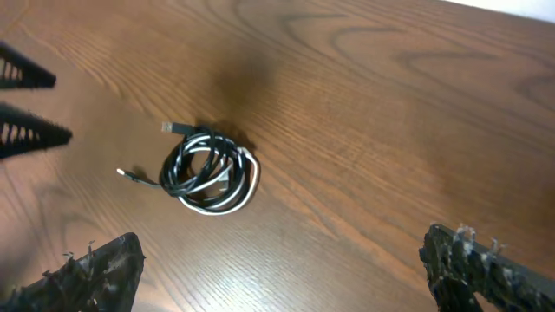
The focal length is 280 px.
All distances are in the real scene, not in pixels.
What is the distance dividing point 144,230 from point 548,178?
48.5 cm

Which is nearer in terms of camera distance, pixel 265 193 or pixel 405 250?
pixel 405 250

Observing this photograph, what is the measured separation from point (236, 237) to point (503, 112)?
34.4cm

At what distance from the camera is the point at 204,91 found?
1.489 ft

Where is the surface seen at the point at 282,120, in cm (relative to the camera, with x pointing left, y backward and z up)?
(-1.0, -39.3, 4.8)

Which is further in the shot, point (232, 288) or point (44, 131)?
point (232, 288)

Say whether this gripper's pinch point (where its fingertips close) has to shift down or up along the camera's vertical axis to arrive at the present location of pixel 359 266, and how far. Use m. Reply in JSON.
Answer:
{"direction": "down", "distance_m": 0.087}

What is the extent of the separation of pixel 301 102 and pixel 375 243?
20.4 centimetres

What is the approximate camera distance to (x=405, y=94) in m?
0.35

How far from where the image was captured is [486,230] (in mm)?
281

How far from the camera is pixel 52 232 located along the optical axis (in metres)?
0.45

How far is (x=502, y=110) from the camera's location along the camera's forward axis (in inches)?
12.34

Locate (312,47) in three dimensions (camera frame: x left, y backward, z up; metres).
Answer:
(-0.056, -0.419, 0.160)

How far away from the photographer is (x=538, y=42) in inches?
12.81

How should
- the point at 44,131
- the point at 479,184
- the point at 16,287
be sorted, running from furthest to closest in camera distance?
the point at 16,287, the point at 479,184, the point at 44,131

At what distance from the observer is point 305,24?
437 mm

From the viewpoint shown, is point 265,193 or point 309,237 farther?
point 265,193

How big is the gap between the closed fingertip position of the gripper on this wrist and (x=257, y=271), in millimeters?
263

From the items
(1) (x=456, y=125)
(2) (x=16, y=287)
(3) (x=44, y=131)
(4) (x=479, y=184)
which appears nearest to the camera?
(3) (x=44, y=131)

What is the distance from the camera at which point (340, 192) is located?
0.34 meters

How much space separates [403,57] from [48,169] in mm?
614

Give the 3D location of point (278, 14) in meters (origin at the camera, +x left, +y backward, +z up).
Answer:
(-0.007, -0.462, 0.231)

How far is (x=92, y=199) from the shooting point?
449 millimetres

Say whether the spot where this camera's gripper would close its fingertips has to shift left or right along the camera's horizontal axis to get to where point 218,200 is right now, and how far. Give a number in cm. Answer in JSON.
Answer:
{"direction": "left", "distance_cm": 7.4}

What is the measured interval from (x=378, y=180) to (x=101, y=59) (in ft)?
1.89

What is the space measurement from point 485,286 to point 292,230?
0.916 ft

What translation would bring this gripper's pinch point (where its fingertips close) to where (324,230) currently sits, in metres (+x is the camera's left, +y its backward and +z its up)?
(-0.058, -0.233, -0.054)
